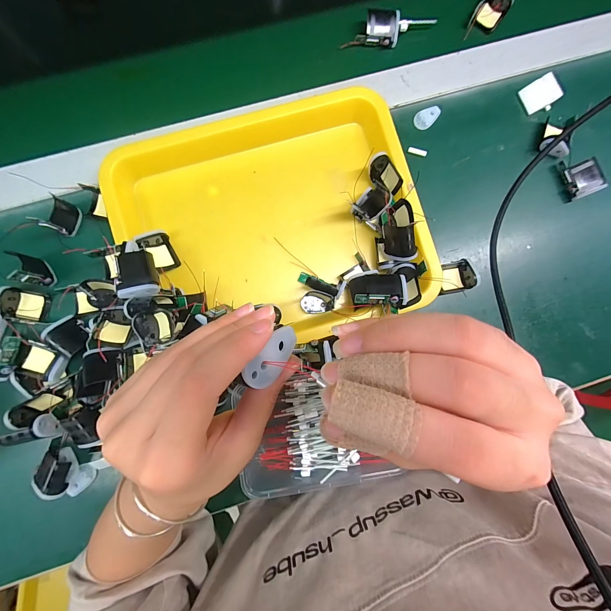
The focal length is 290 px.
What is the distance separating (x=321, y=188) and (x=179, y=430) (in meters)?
0.31

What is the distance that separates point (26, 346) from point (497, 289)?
0.46 m

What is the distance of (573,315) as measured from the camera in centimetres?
35.9

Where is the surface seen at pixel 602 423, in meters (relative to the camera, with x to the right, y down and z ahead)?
(1.236, 0.493, 1.211)

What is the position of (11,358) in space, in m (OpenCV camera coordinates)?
(-0.298, 0.053, 0.294)

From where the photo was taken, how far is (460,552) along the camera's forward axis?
19.0 cm

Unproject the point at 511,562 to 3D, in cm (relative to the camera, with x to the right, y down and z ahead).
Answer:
(12.4, 15.5, 17.5)

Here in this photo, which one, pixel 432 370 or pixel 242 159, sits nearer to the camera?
pixel 432 370

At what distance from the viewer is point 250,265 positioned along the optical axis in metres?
0.34

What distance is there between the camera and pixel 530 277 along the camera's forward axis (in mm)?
362

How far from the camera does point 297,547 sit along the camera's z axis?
0.807 feet

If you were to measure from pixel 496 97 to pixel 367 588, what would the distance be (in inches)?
20.78

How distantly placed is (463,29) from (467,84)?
0.269ft

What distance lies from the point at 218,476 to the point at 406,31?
0.52 metres

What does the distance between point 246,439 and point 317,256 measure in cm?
23.8

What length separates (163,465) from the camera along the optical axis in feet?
0.37

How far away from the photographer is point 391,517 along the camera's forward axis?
0.777ft

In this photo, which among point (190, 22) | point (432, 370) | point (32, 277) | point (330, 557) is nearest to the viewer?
point (432, 370)

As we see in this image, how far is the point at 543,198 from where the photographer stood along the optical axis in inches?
14.35

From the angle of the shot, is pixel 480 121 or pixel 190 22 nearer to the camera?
pixel 480 121

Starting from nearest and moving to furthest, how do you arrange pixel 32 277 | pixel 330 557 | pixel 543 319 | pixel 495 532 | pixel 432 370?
pixel 432 370 < pixel 495 532 < pixel 330 557 < pixel 32 277 < pixel 543 319

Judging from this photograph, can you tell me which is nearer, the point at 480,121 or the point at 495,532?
the point at 495,532

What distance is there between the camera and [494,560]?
0.585ft
